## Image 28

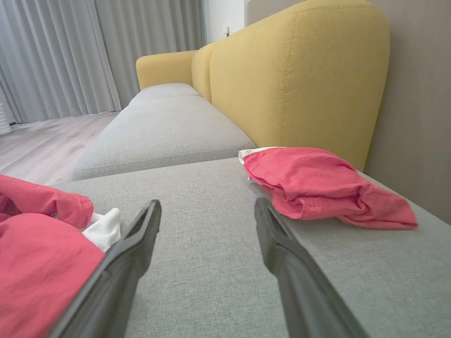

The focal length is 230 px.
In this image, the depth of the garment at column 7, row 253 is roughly 186 millimetres.
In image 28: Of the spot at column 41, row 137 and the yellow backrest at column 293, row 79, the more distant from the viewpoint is the spot at column 41, row 137.
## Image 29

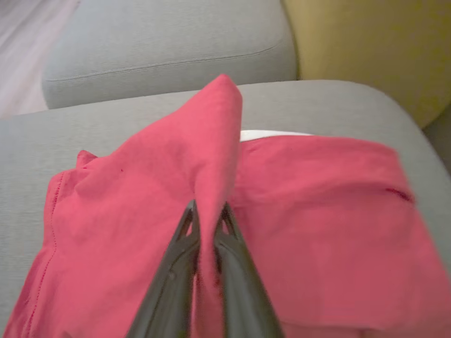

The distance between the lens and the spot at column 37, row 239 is 210 millimetres.
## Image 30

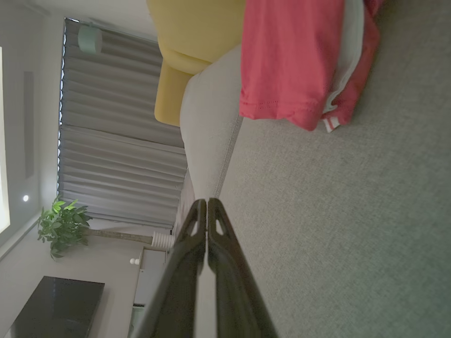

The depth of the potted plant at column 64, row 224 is 2865 millimetres.
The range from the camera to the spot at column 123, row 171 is 3688 millimetres.
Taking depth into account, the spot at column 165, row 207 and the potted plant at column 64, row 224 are 1593 millimetres apart.
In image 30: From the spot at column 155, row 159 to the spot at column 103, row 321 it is 2340 millimetres.
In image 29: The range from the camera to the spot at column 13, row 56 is 1323 millimetres.
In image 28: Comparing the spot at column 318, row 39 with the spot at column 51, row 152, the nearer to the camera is the spot at column 318, row 39.
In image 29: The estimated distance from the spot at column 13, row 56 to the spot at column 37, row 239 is 1753 millimetres.
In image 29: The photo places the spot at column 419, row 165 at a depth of 272 millimetres.
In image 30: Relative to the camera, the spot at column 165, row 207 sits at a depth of 4024 millimetres.
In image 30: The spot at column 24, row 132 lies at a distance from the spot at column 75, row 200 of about 1307 millimetres.
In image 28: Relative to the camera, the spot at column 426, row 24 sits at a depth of 545 millimetres.
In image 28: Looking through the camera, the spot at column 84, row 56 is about 3065 millimetres away.
